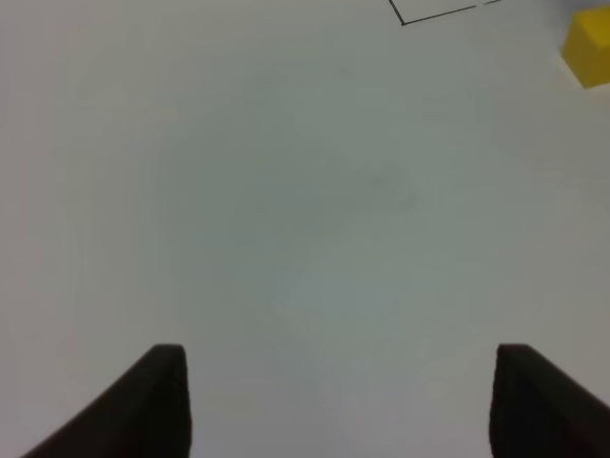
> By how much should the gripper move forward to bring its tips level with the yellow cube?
14.4 in
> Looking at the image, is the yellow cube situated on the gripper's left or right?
right
